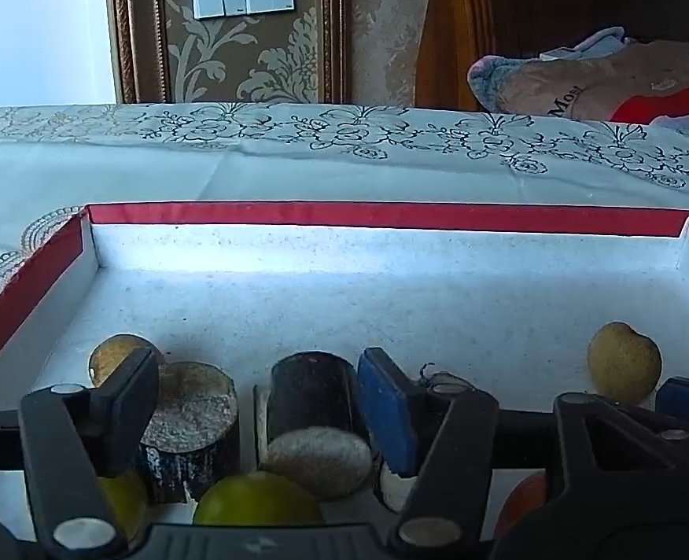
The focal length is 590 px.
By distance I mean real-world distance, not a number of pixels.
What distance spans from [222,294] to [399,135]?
266 mm

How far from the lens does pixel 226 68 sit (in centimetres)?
85.8

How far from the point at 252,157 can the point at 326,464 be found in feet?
0.945

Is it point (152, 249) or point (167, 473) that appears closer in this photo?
point (167, 473)

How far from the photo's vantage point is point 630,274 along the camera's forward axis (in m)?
0.282

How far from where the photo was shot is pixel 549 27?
4.026ft

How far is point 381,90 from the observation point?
1.146 m

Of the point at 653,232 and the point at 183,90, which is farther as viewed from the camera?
the point at 183,90

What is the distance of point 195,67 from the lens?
2.697ft

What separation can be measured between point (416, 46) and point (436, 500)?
1205 millimetres

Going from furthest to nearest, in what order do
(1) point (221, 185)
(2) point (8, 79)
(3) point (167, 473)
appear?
(2) point (8, 79) > (1) point (221, 185) > (3) point (167, 473)

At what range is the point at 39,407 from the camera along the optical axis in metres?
0.090

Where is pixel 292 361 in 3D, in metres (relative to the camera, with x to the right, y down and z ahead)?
(-0.016, 0.026, 0.184)

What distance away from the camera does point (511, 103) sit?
999mm

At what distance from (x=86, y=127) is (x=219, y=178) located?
19.1cm

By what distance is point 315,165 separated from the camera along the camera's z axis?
0.402m

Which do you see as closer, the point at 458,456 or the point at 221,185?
the point at 458,456

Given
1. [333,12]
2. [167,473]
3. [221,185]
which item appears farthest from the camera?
[333,12]

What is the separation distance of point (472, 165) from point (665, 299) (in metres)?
0.193

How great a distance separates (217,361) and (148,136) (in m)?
0.299

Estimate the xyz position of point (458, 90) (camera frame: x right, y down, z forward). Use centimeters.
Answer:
(23.5, -36.8, 111.6)

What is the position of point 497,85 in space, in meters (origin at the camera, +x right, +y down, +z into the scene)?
(0.296, -0.356, 1.040)

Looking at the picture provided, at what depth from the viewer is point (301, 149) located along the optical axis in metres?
0.435
